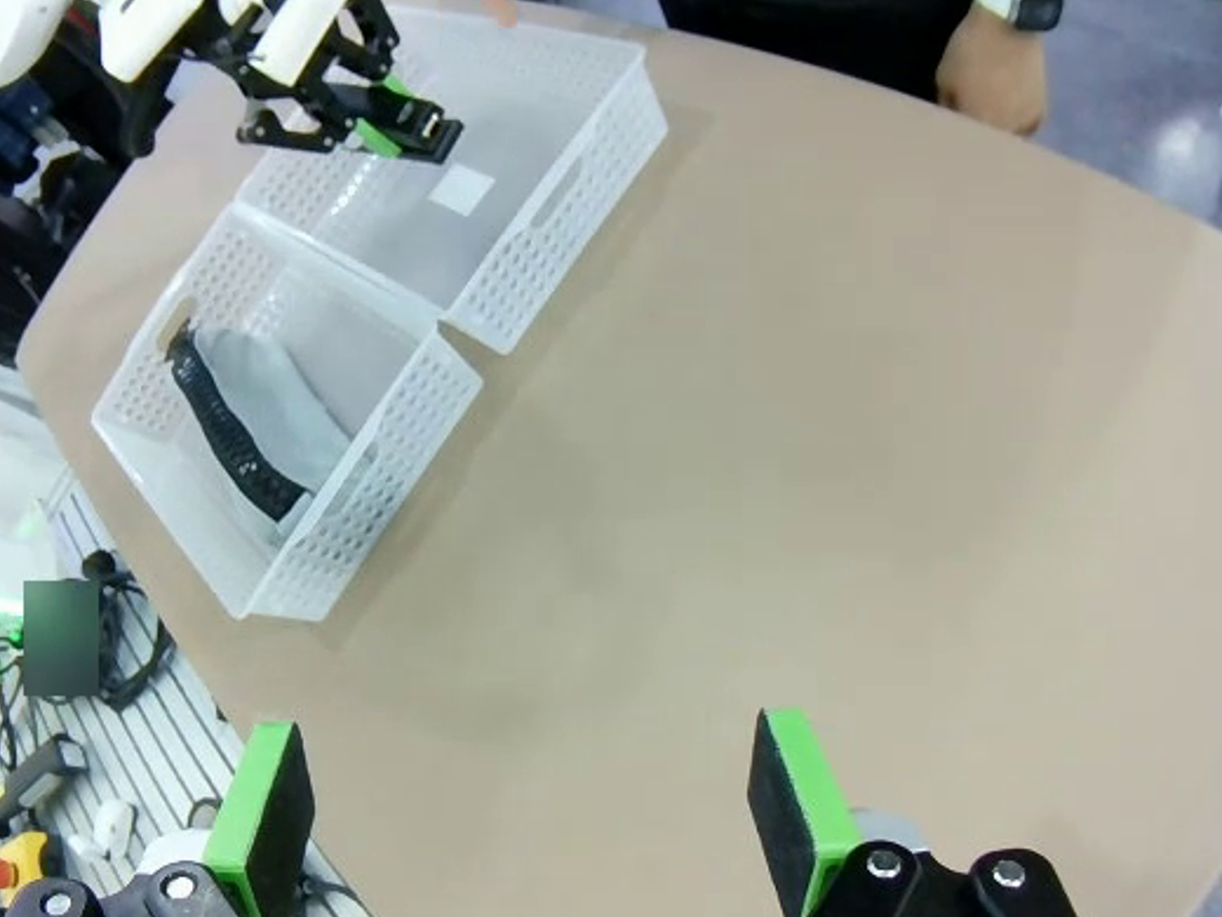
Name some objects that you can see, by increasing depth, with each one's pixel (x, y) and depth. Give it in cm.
- white plastic basket: [560, 125]; 58.4 cm
- white plastic basket: [386, 375]; 58.9 cm

